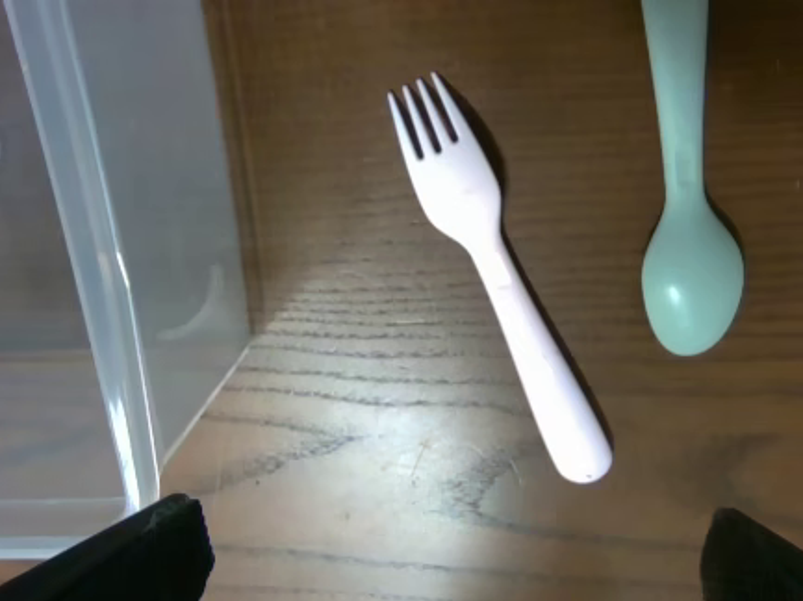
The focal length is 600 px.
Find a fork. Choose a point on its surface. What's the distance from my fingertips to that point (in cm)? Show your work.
Where the fingertips would meet: pixel (445, 553), depth ≈ 9.5 cm
Fork: pixel (458, 193), depth ≈ 19.4 cm
Forward = object depth − fingertip depth = 19.4 − 9.5 = 9.9 cm
Right of the fingertips ≈ 0.4 cm
Down from the fingertips ≈ -7.9 cm
Distance = √(forward² + right² + down²) = √(9.9² + 0.4² + (-7.9)²) = 12.7 cm
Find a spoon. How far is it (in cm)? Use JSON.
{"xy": [694, 268], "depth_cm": 19.9}
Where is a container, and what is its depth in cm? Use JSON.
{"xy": [54, 332], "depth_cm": 23.0}
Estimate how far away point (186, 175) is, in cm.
20.3
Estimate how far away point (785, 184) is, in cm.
19.7
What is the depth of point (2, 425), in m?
0.247
